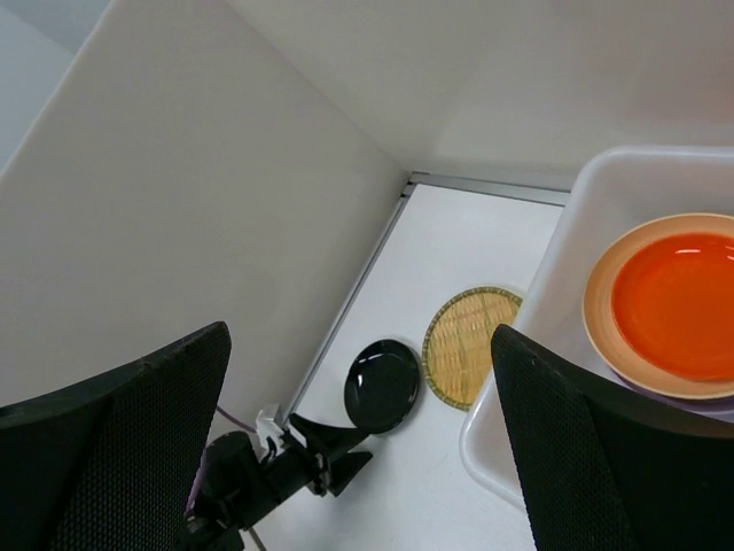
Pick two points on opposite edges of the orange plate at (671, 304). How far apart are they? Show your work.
Real size ≈ 19.3 cm
Edge pixels: (658, 219), (658, 393)
Size in pixels = 393 - 219 = 174 px
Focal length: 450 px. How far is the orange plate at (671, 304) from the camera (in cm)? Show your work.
Depth = focal length × real size / size in pixels = 450 × 19.3 / 174 = 49.9 cm
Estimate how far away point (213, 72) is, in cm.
66.4
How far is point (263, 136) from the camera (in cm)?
73.3
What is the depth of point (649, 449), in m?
0.061
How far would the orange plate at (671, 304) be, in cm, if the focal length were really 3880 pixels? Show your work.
Depth = focal length × real size / size in pixels = 3880 × 19.3 / 174 = 430.4 cm
